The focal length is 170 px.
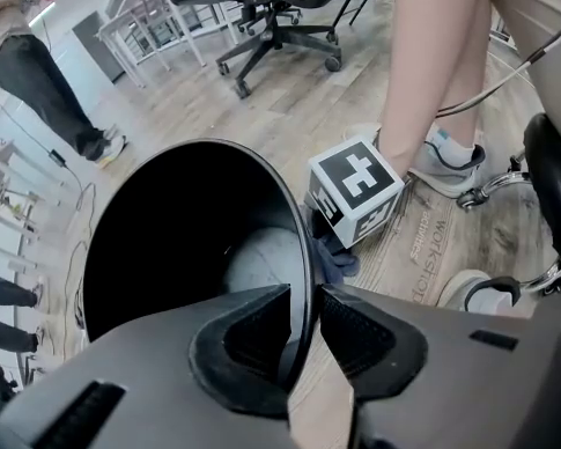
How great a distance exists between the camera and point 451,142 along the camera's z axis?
0.194 meters

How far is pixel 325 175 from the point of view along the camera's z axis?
138 millimetres

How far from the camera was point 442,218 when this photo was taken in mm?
269

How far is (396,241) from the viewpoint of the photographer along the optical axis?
0.290 meters

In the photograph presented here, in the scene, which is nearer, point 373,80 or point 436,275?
point 436,275

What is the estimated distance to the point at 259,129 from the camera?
0.493 metres

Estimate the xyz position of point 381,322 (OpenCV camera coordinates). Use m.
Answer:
(0.035, 0.037, 0.054)

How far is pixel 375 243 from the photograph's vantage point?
0.992 ft

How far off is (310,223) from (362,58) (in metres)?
0.824

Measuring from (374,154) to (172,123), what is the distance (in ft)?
2.993

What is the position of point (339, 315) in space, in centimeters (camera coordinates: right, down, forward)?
(2.8, 4.7, 8.1)

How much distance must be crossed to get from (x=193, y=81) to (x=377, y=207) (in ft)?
4.287

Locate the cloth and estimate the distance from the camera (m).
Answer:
(334,258), 0.291 m

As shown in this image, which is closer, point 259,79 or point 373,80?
point 373,80

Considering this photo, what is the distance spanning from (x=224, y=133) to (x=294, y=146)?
0.267 meters

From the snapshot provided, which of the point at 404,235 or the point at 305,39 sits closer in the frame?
the point at 404,235

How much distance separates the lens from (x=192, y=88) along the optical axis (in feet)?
2.628

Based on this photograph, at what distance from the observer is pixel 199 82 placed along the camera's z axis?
0.807 m
